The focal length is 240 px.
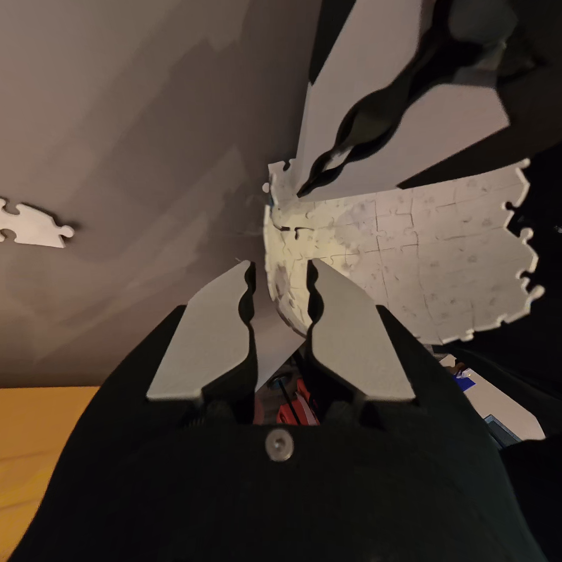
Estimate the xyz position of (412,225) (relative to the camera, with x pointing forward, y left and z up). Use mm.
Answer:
(171, -95, 40)

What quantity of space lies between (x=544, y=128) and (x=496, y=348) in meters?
0.329

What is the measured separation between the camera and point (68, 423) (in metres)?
0.175

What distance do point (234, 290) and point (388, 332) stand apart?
6.2 centimetres

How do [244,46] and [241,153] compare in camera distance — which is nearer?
[244,46]

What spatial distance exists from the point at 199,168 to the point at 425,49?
106 millimetres

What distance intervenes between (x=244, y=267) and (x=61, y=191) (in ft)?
0.306

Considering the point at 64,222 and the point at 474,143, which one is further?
the point at 64,222

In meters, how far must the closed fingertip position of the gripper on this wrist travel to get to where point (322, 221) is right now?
0.058

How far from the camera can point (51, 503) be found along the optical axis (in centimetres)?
4.5

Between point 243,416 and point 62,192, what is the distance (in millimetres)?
238

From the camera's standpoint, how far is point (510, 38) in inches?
2.52

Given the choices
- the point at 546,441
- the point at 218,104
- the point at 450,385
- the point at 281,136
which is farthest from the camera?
the point at 546,441

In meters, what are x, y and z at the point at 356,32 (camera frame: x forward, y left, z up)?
(0.078, -0.025, 0.082)

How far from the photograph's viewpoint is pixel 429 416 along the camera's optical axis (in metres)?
0.058

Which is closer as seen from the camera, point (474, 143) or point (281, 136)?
point (474, 143)

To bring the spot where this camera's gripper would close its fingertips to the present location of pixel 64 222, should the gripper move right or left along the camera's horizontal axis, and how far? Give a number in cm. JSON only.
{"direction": "left", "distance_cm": 11.0}

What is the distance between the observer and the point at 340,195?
0.131 meters

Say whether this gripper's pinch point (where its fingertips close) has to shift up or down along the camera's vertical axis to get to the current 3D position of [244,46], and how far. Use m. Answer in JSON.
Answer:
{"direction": "up", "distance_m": 0.094}

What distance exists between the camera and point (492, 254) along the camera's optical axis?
14.1 cm

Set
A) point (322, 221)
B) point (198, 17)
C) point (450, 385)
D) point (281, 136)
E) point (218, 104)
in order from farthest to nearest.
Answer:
point (322, 221) > point (281, 136) > point (218, 104) > point (198, 17) > point (450, 385)

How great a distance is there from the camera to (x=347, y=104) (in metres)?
0.094

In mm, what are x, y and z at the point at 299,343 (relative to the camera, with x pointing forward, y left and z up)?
(314, -25, -84)

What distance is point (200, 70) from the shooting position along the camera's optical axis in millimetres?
104

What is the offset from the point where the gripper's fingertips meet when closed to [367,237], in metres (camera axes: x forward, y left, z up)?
(0.041, -0.067, 0.024)

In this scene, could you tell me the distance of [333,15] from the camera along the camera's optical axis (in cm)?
7.8

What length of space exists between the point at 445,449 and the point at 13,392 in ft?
0.856
